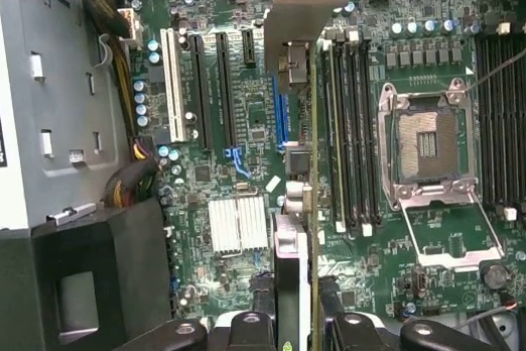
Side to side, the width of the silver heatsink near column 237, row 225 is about 1.7 inches.
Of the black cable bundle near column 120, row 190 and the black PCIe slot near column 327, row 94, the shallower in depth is the black cable bundle.
